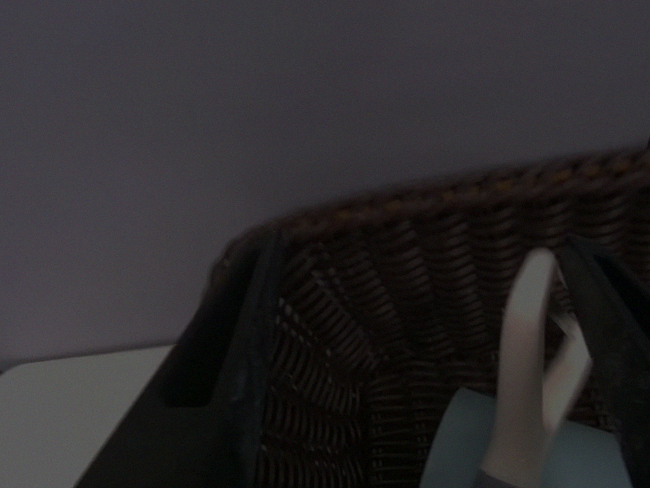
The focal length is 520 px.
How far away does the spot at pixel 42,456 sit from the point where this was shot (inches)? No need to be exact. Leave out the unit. 12
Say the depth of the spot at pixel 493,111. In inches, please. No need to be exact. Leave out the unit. 6
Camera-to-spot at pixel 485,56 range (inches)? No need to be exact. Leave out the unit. 6
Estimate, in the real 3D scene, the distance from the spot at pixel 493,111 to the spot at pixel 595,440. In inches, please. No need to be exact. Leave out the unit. 4
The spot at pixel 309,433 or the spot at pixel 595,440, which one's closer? spot at pixel 595,440
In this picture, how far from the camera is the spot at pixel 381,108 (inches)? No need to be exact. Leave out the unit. 7
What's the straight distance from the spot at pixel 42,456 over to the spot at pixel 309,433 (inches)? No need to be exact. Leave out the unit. 8
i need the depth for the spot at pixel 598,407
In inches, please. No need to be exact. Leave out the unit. 8
